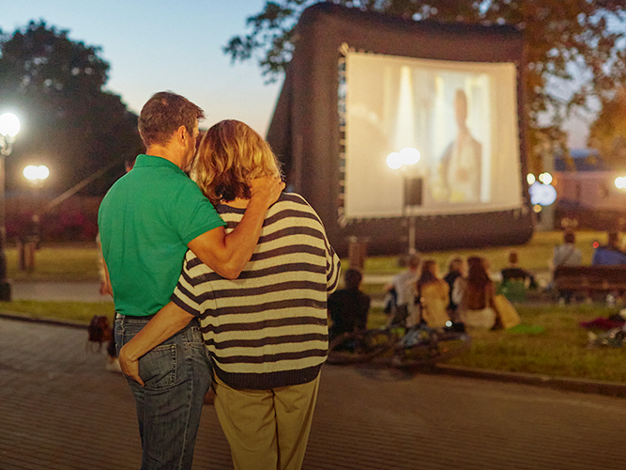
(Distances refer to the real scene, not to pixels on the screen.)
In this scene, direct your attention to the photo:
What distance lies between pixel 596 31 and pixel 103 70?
3415cm

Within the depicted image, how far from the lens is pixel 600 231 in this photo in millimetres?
52680

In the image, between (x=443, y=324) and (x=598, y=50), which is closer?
(x=443, y=324)

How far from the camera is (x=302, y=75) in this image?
67.3 feet

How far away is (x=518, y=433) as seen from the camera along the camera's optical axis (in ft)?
19.0

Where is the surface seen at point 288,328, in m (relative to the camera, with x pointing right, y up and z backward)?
(-0.08, -0.32, -2.50)

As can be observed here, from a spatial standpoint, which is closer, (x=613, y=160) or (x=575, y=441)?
(x=575, y=441)

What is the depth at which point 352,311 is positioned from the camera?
353 inches

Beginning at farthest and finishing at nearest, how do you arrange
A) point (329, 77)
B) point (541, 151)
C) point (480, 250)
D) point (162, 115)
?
1. point (541, 151)
2. point (480, 250)
3. point (329, 77)
4. point (162, 115)

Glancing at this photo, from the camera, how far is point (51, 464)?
204 inches

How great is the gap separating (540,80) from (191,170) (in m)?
29.9

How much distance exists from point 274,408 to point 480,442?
3.38 m

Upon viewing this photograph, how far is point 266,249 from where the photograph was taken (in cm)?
248

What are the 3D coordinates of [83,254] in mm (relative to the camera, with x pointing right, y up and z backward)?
(-9308, -779, -30010)

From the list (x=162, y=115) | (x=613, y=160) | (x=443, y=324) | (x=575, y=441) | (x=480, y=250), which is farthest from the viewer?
(x=613, y=160)

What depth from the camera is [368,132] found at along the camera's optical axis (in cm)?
2089

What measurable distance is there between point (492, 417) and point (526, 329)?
181 inches

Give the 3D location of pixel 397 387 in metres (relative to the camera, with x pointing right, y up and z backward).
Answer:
(0.87, -1.56, -7.52)

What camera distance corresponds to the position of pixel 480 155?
22.7 m

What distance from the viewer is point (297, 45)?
2095 cm

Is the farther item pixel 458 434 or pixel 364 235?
pixel 364 235

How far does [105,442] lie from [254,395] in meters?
3.56

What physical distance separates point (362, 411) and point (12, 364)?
4649 mm
